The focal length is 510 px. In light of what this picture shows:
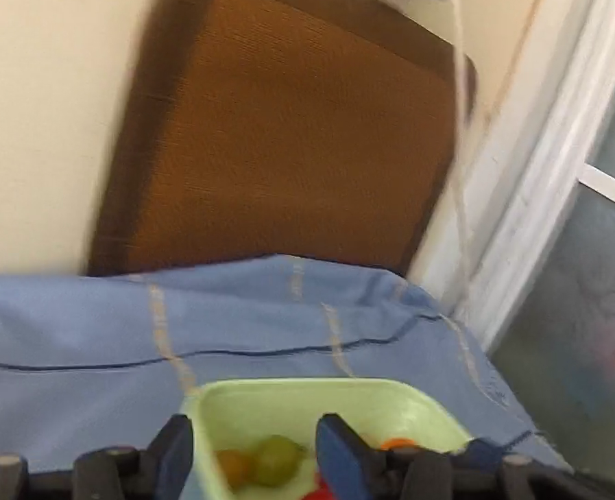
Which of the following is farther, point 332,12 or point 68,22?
point 332,12

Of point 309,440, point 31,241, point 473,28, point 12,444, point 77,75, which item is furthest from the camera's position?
point 473,28

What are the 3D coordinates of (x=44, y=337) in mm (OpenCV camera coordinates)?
(-184, 58, 320)

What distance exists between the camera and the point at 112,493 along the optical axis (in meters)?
0.075

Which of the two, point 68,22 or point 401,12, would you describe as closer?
point 68,22

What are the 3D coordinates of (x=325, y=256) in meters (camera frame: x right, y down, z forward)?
(0.018, 0.006, 0.524)

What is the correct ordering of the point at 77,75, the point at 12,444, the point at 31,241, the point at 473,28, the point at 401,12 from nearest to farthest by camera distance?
the point at 12,444 → the point at 77,75 → the point at 31,241 → the point at 401,12 → the point at 473,28

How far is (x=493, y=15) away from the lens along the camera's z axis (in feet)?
1.704

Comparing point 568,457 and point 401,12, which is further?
point 568,457

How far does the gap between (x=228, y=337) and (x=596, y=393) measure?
1.363 feet

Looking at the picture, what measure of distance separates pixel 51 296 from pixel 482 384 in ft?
1.349

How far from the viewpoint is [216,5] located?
1.064 ft

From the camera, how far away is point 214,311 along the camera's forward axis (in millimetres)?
401

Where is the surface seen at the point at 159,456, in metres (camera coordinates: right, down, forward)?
(-0.031, 0.043, 0.098)

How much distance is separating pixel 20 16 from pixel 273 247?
29.9cm

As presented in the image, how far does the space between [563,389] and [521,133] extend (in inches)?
12.04

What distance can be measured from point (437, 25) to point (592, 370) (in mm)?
404

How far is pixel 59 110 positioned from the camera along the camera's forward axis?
0.324 metres

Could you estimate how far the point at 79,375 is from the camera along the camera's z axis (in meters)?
0.300

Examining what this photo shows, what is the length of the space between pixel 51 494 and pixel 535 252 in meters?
0.571

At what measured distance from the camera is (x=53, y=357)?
30.8 centimetres

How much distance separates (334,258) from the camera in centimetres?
53.3

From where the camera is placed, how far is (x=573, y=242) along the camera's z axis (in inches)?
20.90
